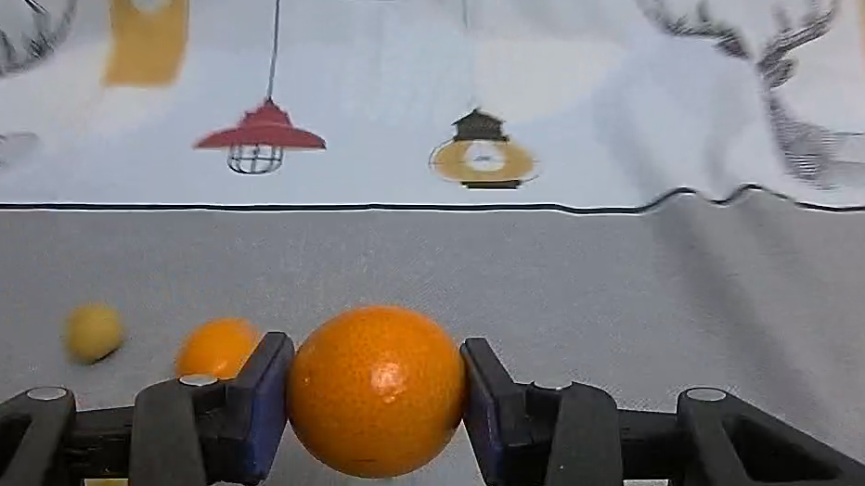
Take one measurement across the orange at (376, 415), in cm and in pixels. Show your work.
Physical size ≈ 3.3 cm
Edge pixels: (376, 306), (376, 479)
Size in the image = 479 - 306 = 173 px
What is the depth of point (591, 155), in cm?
41.4
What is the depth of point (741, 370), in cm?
27.6
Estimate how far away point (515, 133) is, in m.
0.436
